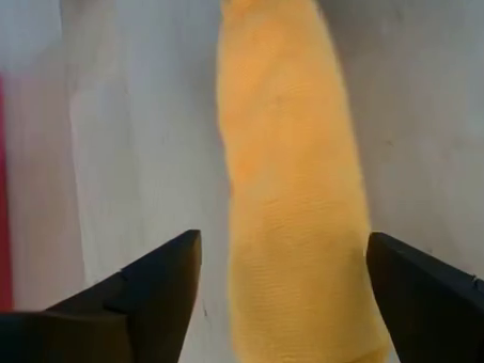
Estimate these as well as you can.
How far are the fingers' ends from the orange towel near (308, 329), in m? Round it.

0.03

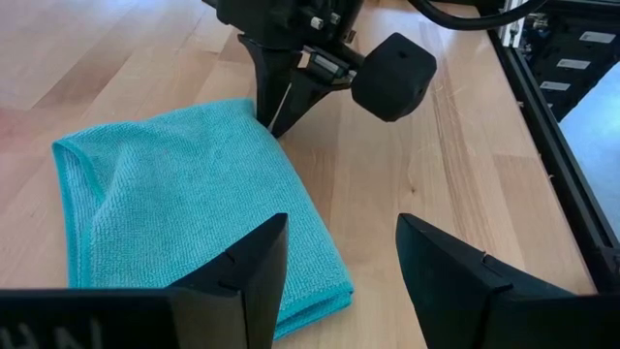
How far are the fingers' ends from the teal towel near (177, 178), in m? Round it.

0.18

